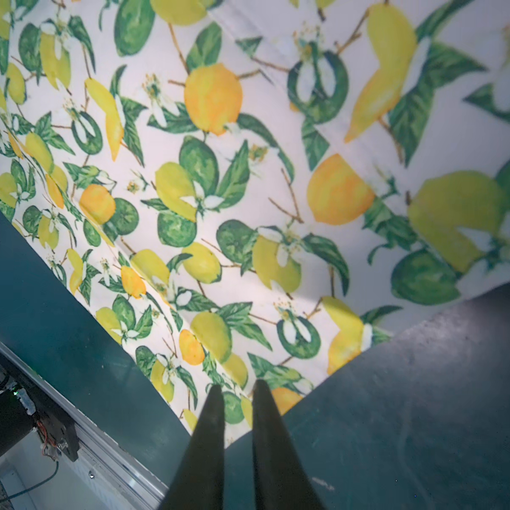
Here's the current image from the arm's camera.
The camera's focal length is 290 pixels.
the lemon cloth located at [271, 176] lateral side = right
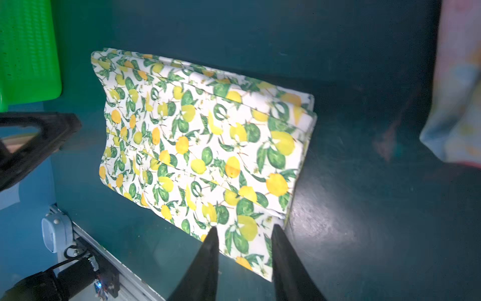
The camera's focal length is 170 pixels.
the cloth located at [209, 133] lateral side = left
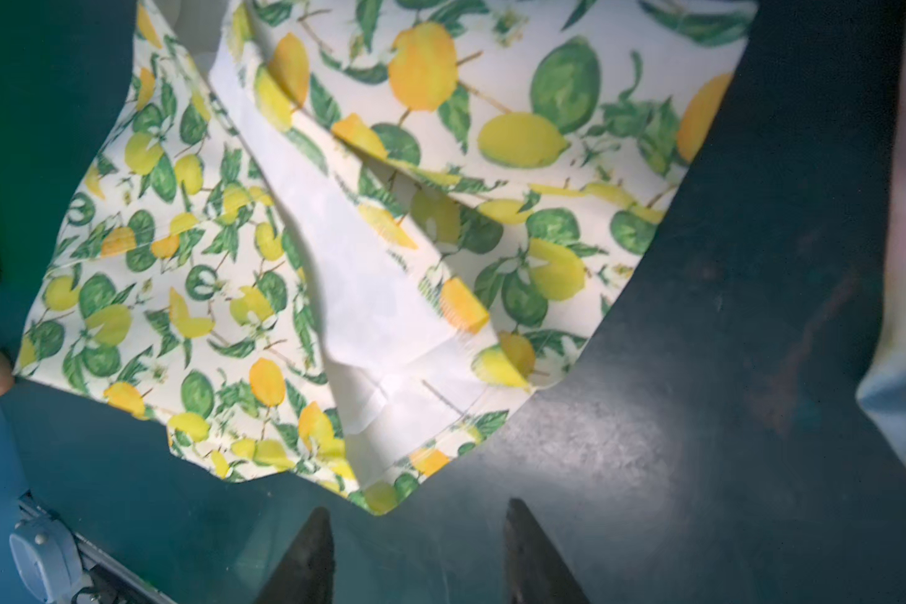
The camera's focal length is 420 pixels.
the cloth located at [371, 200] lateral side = left
